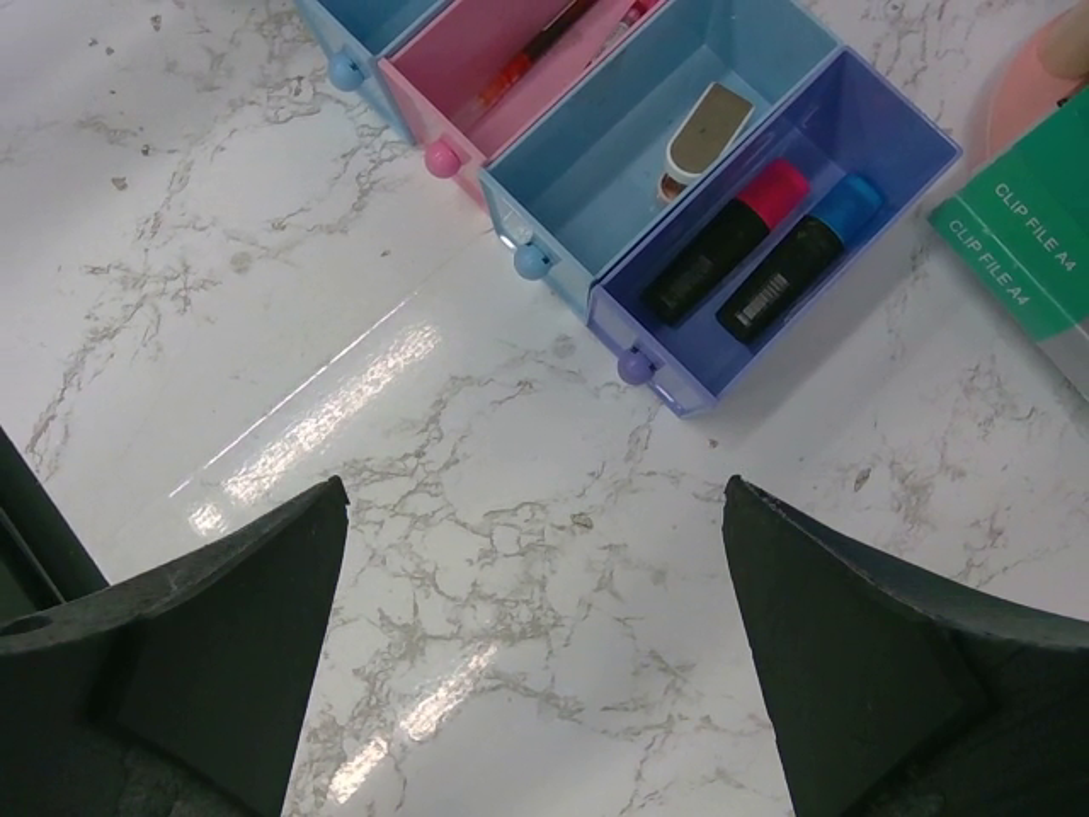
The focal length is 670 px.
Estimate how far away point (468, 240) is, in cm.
37.9
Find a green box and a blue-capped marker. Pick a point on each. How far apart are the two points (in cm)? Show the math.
Green box: at (1018, 220), depth ≈ 31.7 cm
Blue-capped marker: at (822, 237), depth ≈ 34.8 cm
Offset across the image ≈ 8.2 cm
Depth offset = 34.8 - 31.7 = 3.1 cm
Total distance = √(offset across the image² + depth offset²) = √(8.2² + 3.1²) = 8.8 cm
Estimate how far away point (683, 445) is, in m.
0.360
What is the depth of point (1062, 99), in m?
0.336
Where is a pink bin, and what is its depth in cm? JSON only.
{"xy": [448, 63], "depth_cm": 34.5}
